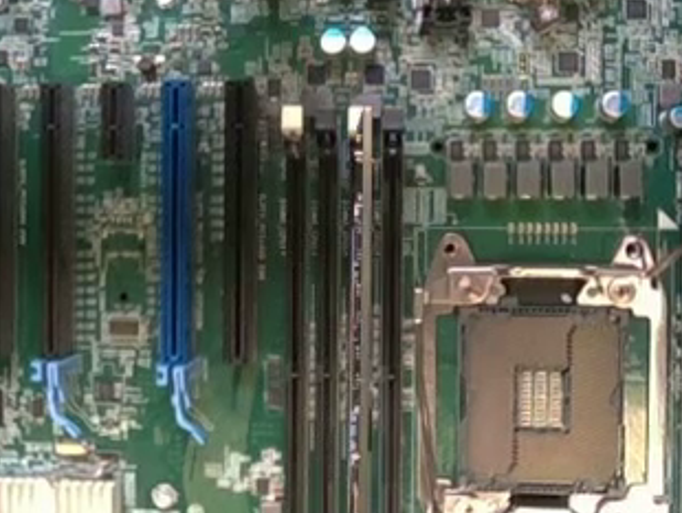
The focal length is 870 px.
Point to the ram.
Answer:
(359, 324)

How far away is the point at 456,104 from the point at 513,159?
0.083ft

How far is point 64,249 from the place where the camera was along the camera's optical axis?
0.278m

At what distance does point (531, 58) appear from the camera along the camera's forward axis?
277mm

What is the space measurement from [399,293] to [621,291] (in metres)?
0.069

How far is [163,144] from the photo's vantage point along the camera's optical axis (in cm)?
27.4

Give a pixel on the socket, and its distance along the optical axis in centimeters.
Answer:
[540,397], 28.0 centimeters

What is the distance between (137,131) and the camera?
0.283 meters

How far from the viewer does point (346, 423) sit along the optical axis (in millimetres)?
281

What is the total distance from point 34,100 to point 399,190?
12.6 cm

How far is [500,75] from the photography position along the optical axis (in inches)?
10.93

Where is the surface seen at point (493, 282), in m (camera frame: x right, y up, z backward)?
(0.048, -0.008, -0.277)

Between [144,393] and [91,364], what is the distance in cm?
2.0

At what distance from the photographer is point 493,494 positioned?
0.924 feet

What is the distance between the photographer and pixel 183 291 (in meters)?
0.277

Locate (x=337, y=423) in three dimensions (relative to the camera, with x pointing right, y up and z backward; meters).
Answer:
(-0.001, -0.054, -0.282)
